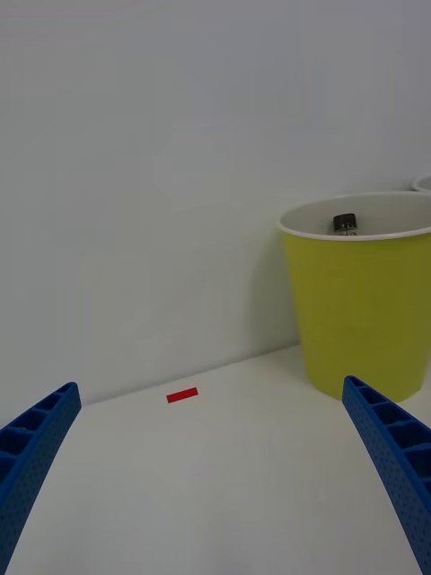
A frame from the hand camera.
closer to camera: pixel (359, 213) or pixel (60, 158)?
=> pixel (60, 158)
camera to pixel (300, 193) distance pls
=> around 49.7 cm
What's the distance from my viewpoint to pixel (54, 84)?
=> around 37.9 cm
